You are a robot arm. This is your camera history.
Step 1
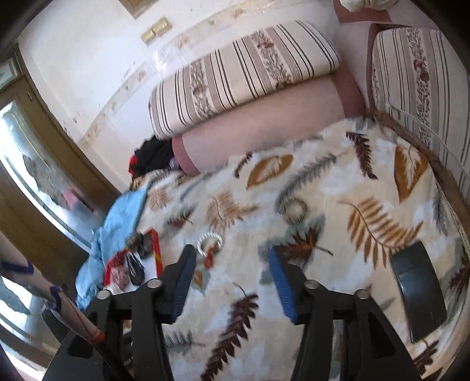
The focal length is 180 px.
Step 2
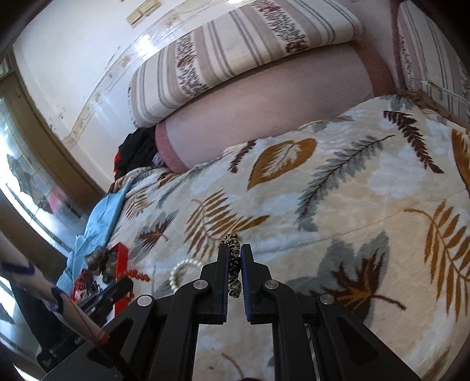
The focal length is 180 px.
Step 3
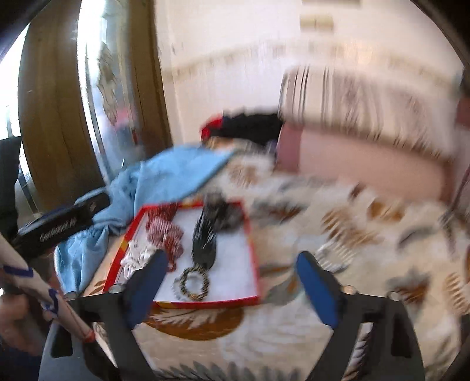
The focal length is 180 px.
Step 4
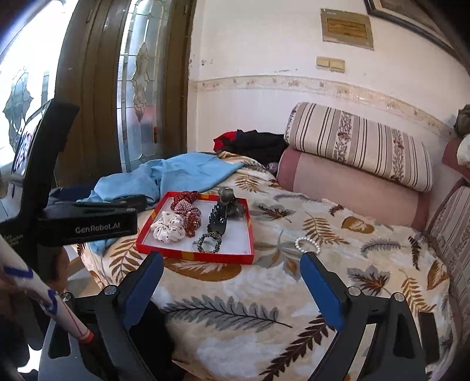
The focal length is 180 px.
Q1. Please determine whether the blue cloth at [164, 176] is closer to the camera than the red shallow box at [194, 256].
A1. no

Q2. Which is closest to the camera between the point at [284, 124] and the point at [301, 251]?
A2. Pretty sure it's the point at [301, 251].

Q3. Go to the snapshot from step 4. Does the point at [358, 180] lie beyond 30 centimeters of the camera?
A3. yes

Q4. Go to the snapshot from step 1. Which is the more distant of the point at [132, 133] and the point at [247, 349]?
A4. My answer is the point at [132, 133].

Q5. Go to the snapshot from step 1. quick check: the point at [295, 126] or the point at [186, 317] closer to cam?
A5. The point at [186, 317] is in front.

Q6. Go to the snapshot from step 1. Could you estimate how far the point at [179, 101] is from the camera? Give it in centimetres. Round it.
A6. It's roughly 58 centimeters from the lens.

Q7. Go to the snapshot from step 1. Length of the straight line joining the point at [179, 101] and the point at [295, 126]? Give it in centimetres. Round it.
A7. roughly 43 centimeters

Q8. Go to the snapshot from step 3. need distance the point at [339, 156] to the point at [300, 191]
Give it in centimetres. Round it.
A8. Just about 22 centimeters.

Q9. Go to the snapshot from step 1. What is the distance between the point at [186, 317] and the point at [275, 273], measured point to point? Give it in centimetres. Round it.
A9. Roughly 31 centimeters.

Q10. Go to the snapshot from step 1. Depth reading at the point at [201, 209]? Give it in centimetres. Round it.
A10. Its depth is about 54 centimeters.

